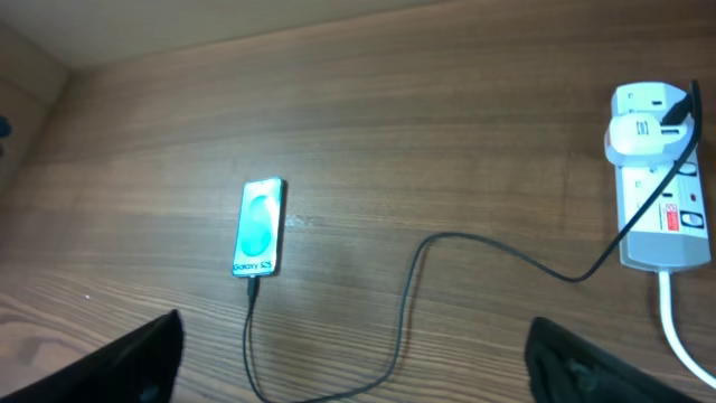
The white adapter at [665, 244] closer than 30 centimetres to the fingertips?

No.

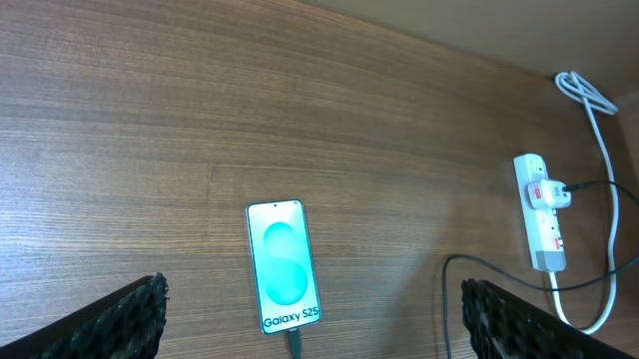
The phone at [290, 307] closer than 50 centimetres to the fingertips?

Yes.

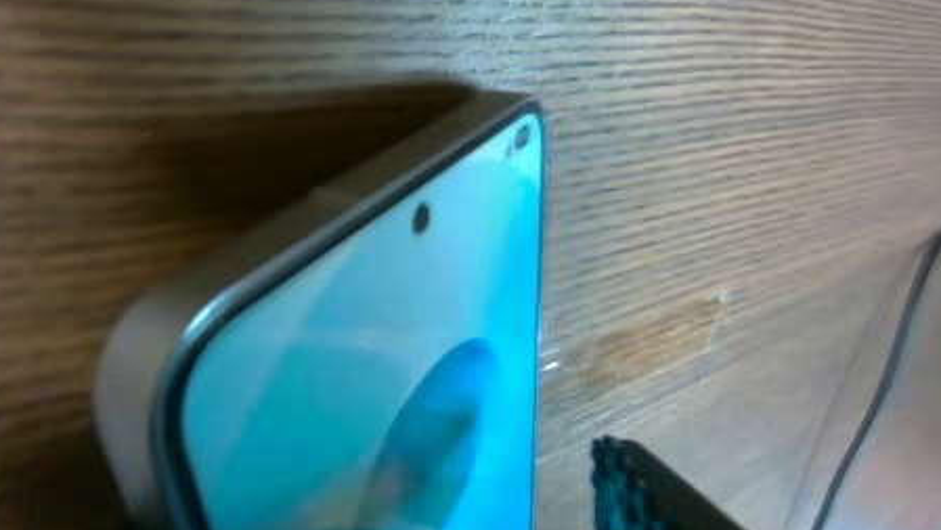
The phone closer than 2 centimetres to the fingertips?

No.

